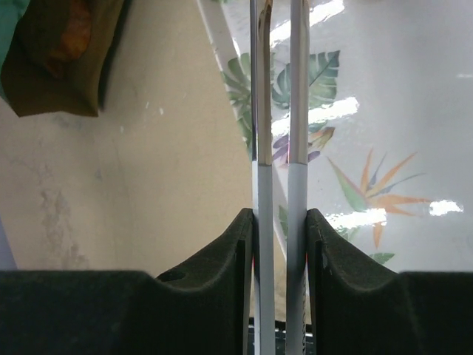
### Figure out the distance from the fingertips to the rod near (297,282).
0.032 meters.

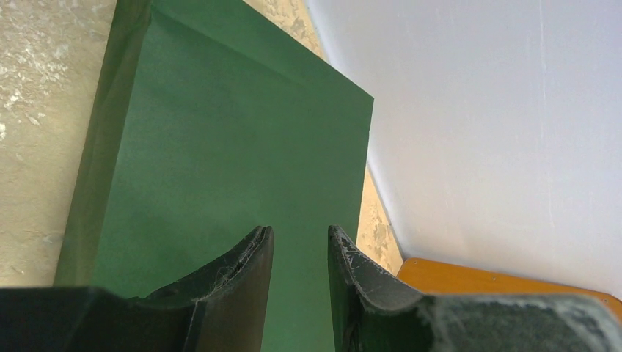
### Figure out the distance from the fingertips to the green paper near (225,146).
0.093 meters.

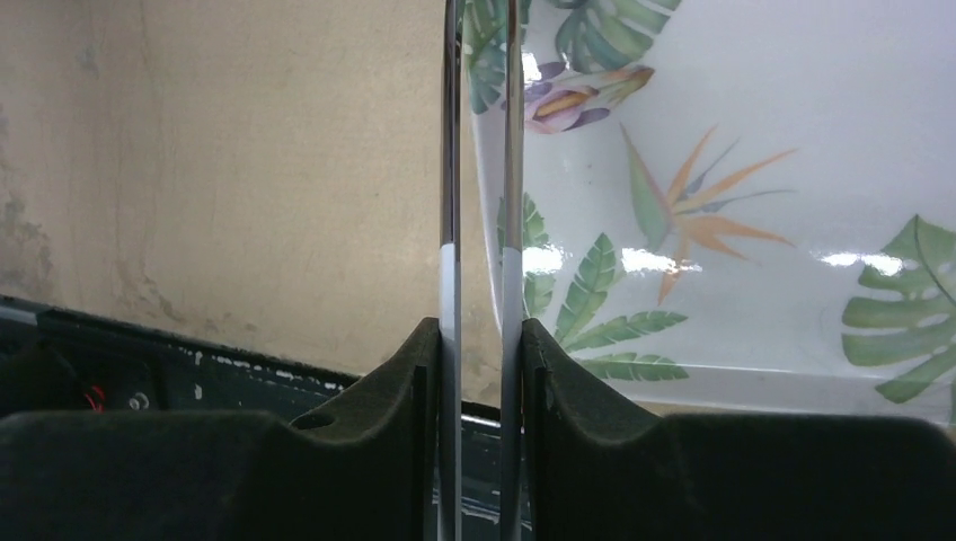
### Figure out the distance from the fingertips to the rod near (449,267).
0.023 meters.

